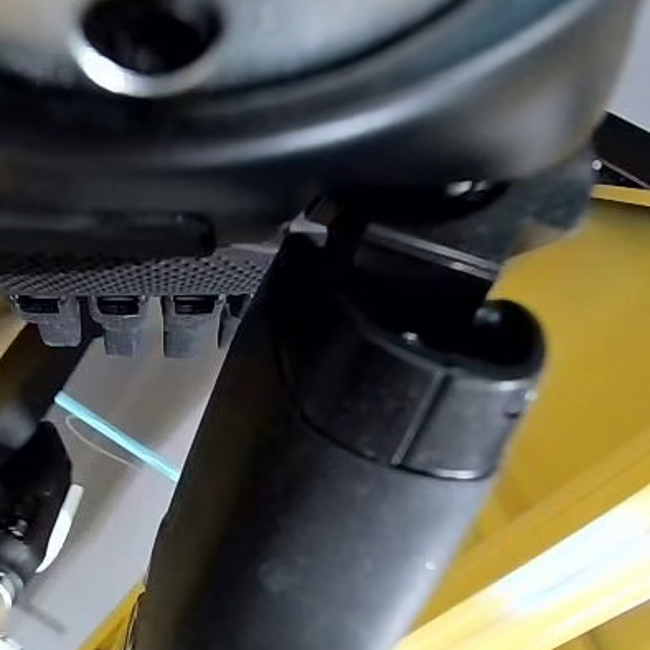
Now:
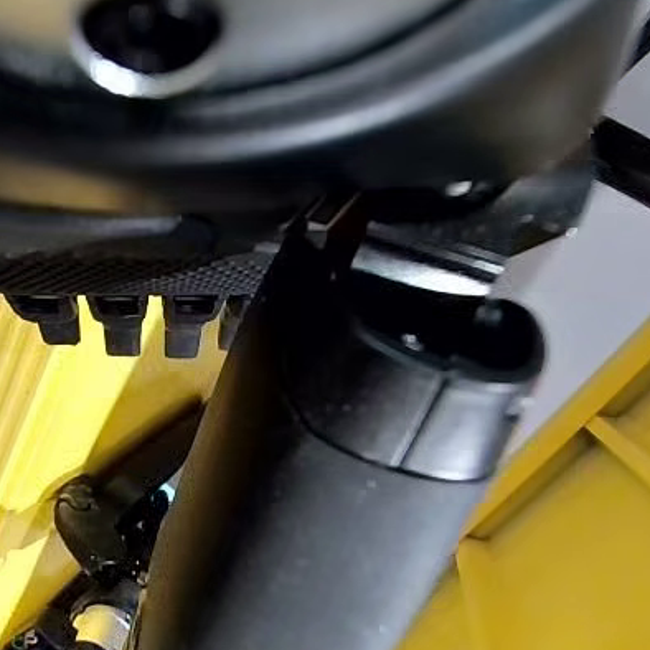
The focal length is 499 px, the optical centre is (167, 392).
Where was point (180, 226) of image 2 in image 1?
on the gripper
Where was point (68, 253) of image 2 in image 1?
on the gripper
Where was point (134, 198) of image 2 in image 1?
on the gripper
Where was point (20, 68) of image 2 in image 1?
on the gripper
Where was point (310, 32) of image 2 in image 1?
on the gripper
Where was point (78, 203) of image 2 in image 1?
on the gripper
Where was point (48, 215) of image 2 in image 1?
on the gripper
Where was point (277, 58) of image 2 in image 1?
on the gripper
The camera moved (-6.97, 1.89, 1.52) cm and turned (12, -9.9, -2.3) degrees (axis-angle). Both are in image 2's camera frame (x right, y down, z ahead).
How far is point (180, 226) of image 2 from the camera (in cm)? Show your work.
Match in image 1: it moves with the camera, so can't triangulate
Estimated depth ≈ 6.6 cm
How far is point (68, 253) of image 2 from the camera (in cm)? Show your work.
Match in image 1: it moves with the camera, so can't triangulate
Estimated depth ≈ 7.5 cm
